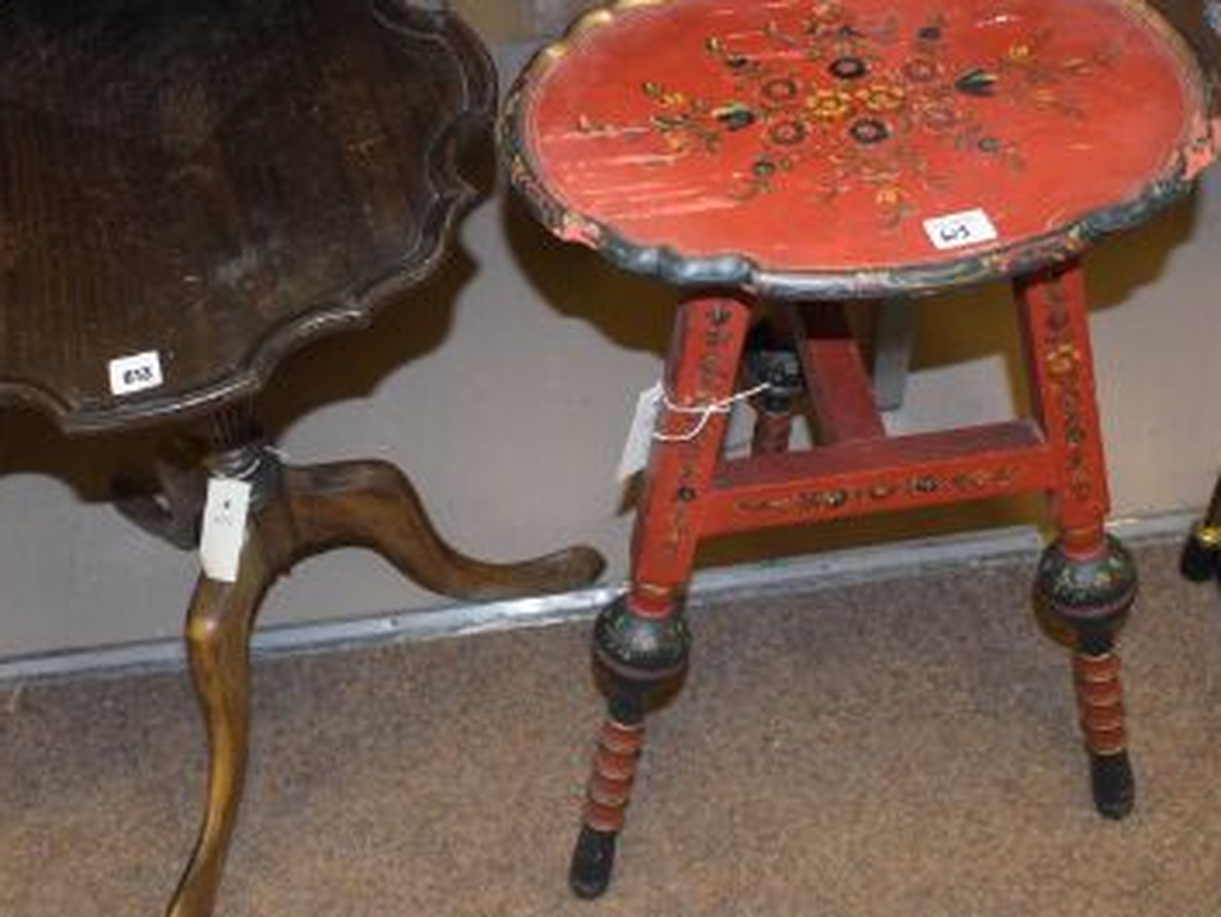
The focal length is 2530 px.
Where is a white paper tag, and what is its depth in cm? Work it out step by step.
Pixel: (223, 527)
Edge pixels: (216, 579), (230, 479)
Apparent size = √((230 - 216)² + (579 - 479)²) = 101 px
Actual size ≈ 7.5 cm
Depth = focal length · actual size / apparent size = 2530 · 7.5 / 101 = 187.9 cm
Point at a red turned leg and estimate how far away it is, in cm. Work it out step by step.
Pixel: (655, 565)
Edge pixels: (586, 897), (717, 295)
Apparent size = √((717 - 586)² + (897 - 295)²) = 616 px
Actual size ≈ 43.6 cm
Depth = focal length · actual size / apparent size = 2530 · 43.6 / 616 = 179.1 cm
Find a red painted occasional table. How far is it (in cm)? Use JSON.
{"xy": [831, 212], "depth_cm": 163.8}
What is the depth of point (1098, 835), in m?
2.006
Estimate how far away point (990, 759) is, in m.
2.069
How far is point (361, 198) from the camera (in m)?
1.746
